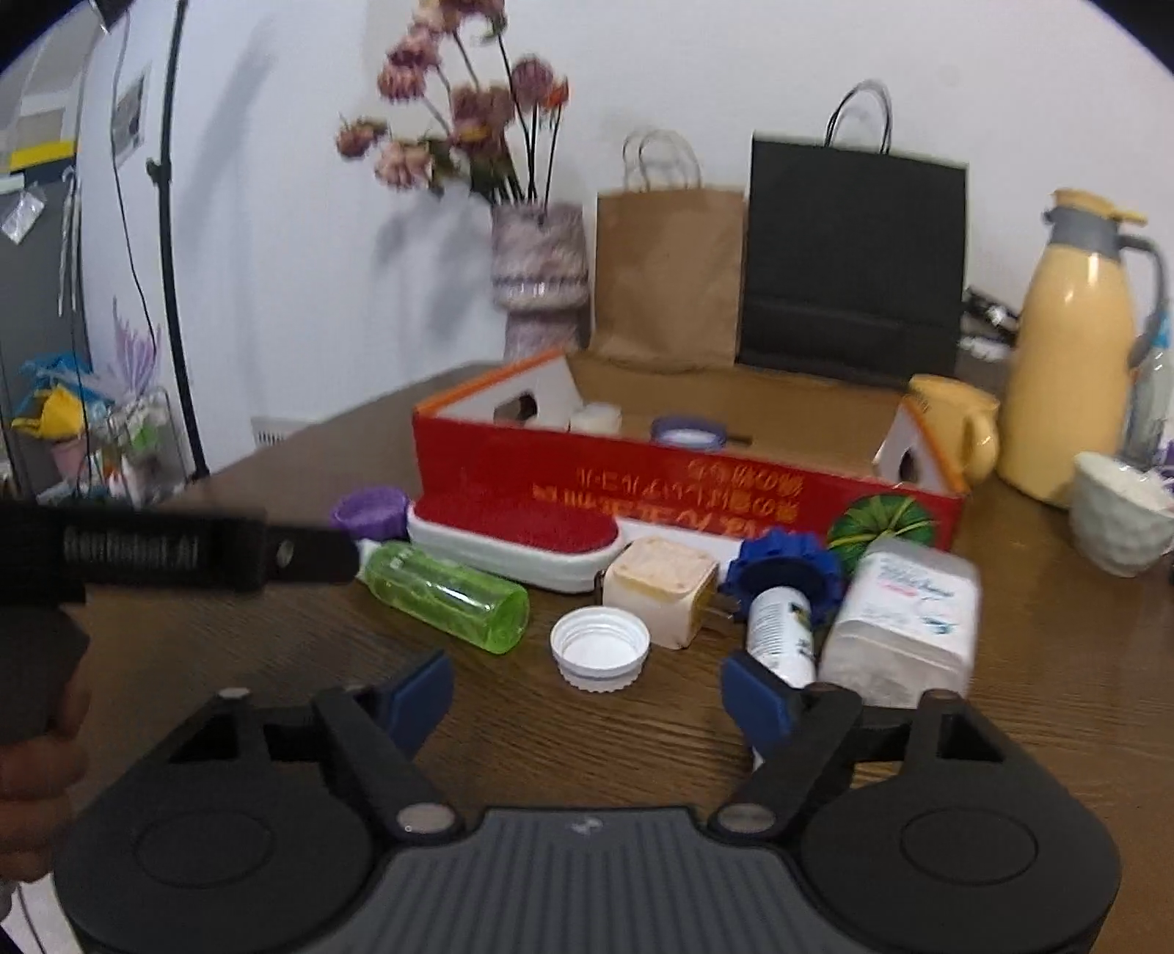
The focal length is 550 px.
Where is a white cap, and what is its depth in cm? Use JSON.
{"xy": [596, 643], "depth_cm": 22.4}
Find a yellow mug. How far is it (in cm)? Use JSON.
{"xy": [960, 412], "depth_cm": 39.5}
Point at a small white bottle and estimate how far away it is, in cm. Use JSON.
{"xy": [902, 637], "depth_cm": 18.5}
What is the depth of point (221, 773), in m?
0.055
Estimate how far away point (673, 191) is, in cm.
58.1
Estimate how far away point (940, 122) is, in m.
0.427
